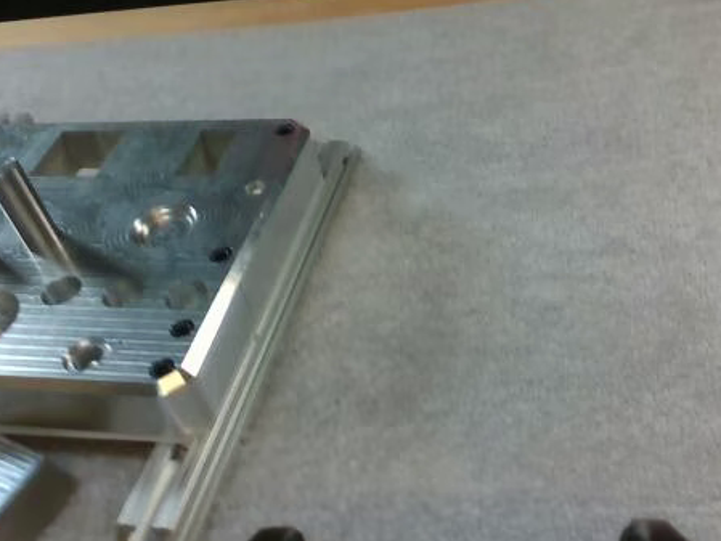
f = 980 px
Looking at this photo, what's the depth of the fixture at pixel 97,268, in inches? 17.9
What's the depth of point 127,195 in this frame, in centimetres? 49.4
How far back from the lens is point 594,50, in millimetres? 610
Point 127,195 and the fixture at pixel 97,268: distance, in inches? 2.1
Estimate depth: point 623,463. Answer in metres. 0.383
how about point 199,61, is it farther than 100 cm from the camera nope
